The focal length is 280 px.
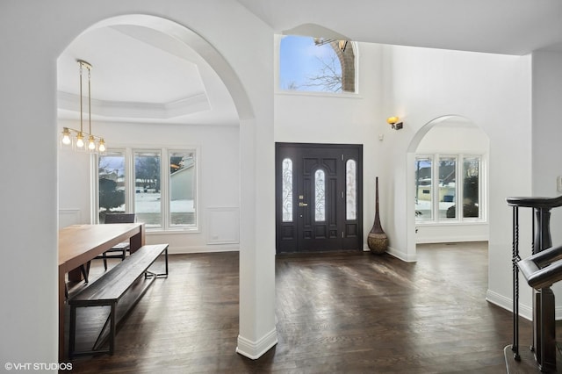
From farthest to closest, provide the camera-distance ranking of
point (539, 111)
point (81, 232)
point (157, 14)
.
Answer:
point (81, 232), point (539, 111), point (157, 14)

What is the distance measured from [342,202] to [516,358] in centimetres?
393

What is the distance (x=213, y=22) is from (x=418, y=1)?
1.38 meters

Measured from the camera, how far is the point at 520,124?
2.78 metres

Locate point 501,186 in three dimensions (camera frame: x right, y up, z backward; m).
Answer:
(2.34, 0.00, -3.01)

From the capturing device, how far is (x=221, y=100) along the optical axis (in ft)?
12.9

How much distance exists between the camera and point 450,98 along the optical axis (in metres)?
3.70

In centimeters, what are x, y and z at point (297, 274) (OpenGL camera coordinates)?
(24, -127, -412)

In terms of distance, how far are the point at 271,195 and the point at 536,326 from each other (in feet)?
5.79

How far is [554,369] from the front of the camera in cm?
139

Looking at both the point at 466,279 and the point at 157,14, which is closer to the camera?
the point at 157,14

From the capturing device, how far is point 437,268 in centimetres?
435

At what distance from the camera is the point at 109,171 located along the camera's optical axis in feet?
17.5

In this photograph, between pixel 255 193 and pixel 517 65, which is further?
pixel 517 65

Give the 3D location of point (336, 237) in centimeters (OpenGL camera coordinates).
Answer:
(108, -98, -551)

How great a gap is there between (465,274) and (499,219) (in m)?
1.36

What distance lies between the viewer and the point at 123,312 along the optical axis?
287cm

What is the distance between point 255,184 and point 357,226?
12.8ft

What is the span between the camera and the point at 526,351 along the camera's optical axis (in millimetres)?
1727

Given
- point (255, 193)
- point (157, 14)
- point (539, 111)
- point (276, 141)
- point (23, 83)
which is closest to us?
point (23, 83)

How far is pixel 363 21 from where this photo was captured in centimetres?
215

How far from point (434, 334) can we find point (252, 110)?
2412 millimetres

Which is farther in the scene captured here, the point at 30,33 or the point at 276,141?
the point at 276,141
